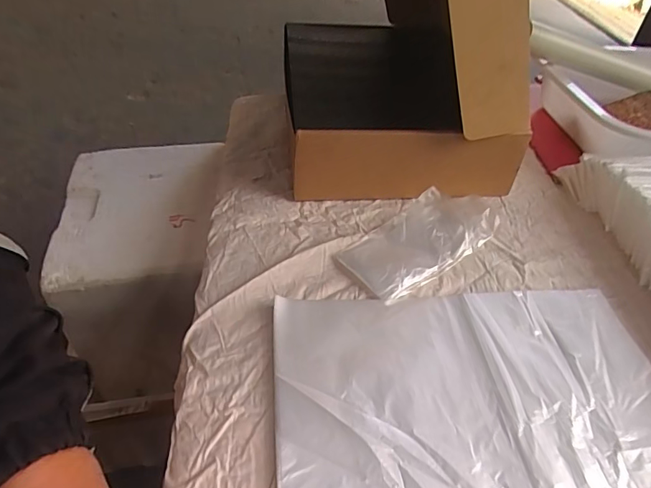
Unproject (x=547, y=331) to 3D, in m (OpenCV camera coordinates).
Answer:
(0.193, 0.076, 0.397)

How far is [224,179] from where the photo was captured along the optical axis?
571 mm

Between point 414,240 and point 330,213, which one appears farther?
point 330,213

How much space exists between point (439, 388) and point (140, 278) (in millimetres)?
438

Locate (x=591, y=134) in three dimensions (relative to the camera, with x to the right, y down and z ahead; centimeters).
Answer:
(33.0, -13.6, 56.9)

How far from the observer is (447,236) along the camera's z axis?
0.462 metres

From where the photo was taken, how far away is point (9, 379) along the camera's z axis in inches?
10.08

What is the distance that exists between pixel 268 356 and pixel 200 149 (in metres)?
0.546

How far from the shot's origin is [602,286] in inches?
17.61

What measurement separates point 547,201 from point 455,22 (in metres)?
0.257

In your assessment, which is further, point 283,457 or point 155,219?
point 155,219

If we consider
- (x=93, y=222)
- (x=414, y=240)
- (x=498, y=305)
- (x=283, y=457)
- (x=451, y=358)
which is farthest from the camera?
(x=93, y=222)

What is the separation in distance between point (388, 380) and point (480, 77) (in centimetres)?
29.7

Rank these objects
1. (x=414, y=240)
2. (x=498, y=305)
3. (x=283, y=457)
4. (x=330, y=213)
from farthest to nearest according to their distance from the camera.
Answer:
(x=330, y=213)
(x=414, y=240)
(x=498, y=305)
(x=283, y=457)

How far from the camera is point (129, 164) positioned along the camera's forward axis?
80.0 centimetres

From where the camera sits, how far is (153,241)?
67.3 centimetres

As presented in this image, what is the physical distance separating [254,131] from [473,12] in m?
0.330

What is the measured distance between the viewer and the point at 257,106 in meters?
0.684

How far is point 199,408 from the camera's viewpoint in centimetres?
34.5

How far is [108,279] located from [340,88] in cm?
39.5

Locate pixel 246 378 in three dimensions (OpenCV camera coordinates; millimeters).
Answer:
(-62, 105, 359)

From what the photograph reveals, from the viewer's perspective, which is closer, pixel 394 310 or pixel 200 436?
pixel 200 436

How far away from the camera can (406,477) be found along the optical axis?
30.6cm
